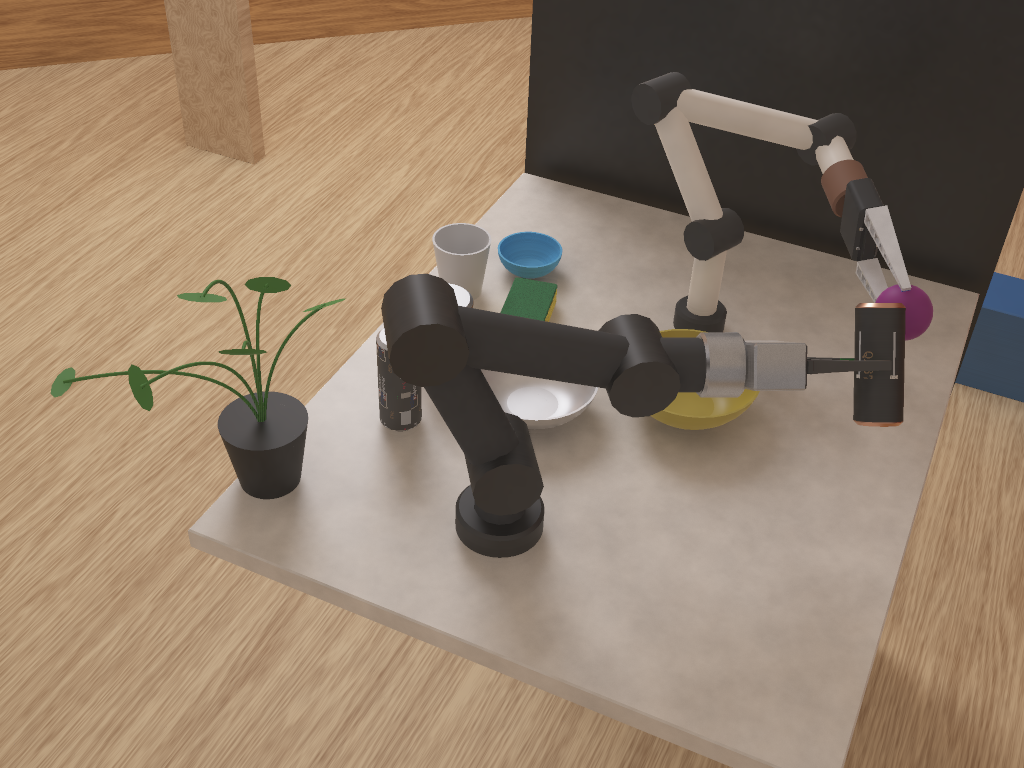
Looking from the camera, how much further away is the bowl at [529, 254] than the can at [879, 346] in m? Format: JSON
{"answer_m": 0.5}
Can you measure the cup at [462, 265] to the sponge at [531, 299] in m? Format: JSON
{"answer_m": 0.1}
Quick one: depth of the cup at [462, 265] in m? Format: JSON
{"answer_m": 1.7}
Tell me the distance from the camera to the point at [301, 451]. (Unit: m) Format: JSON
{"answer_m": 1.4}
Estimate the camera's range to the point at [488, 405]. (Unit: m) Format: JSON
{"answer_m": 1.2}
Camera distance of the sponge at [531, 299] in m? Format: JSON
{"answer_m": 1.7}
